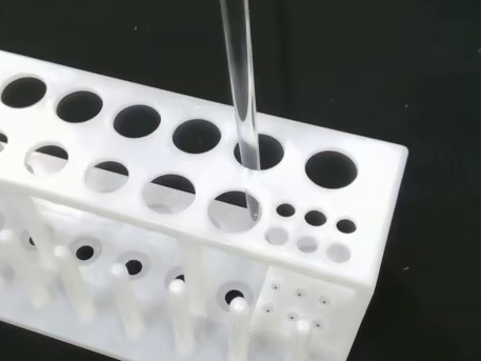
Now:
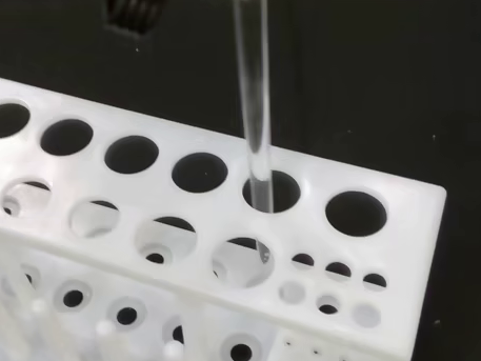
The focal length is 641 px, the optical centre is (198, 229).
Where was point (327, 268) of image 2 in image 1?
[306, 216]
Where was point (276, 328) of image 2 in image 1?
[264, 274]
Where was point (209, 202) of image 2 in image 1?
[206, 161]
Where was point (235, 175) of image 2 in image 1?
[227, 138]
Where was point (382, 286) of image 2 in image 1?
[352, 230]
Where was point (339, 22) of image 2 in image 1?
[323, 0]
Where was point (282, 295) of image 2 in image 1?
[268, 239]
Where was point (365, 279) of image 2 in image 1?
[338, 224]
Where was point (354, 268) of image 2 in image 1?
[328, 215]
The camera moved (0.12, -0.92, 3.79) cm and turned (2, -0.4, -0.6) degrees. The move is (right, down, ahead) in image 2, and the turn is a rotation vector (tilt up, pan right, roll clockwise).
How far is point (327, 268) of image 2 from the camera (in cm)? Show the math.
Match in image 1: (306, 216)
Lens distortion: small
With the camera's turn undone = (306, 216) rotated by (-2, 0.4, 0.6) degrees = (311, 240)
Shift in y = 240 - 268 = -28 px
Pixels from centre = 240 - 229 = 11 px
Depth = (focal length · move down - pixels from centre · move ahead) / shift = (641 · (-0.92) - 11 · 3.79) / (-28) = (-589.72 - 41.69) / (-28) = -631.41 / (-28) = 22.6 cm
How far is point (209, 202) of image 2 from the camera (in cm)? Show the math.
Match in image 1: (206, 161)
Lens distortion: small
With the camera's turn undone = (206, 161) rotated by (-2, 0.4, 0.6) degrees = (211, 184)
Shift in y = 184 - 202 = -18 px
Pixels from centre = 184 - 229 = -45 px
Depth = (focal length · move down - pixels from centre · move ahead) / shift = (641 · (-0.92) - (-45) · 3.79) / (-18) = (-589.72 - (-170.55)) / (-18) = -419.17 / (-18) = 23.3 cm
